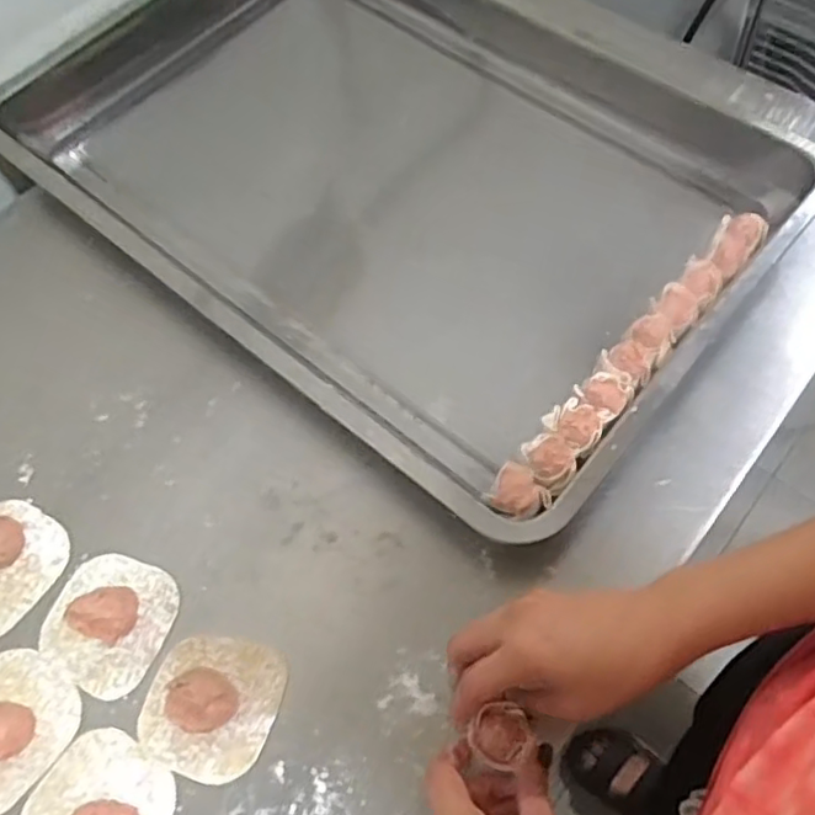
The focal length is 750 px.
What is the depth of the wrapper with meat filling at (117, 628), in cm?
46.4
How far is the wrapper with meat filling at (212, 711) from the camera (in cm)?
44.1
